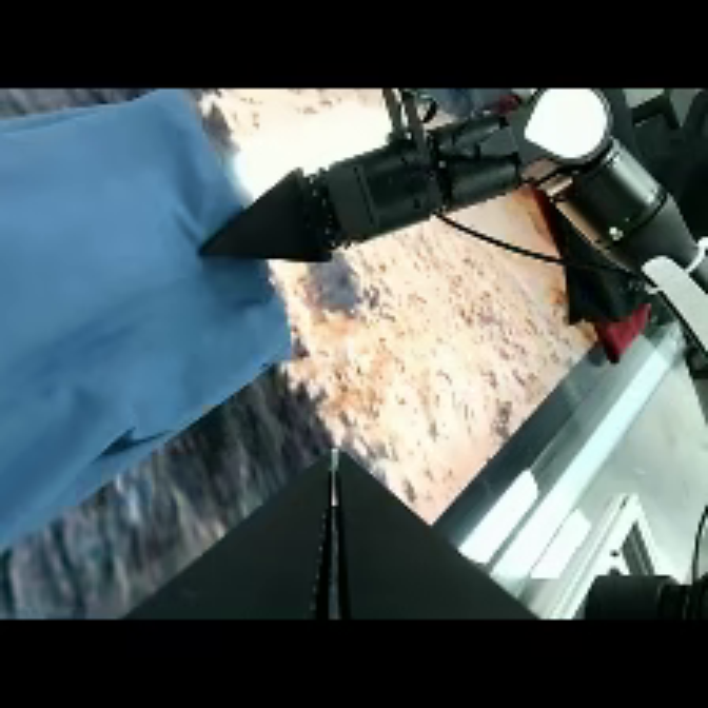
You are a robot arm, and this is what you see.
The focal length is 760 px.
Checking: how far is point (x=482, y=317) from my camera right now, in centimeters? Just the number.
76.7
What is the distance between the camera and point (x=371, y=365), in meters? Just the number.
0.632
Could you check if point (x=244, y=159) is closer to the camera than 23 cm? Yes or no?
No.
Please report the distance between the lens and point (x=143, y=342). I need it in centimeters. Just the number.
46.0
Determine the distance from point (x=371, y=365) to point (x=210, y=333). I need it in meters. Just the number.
0.177
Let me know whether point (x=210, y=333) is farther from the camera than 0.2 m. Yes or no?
Yes.
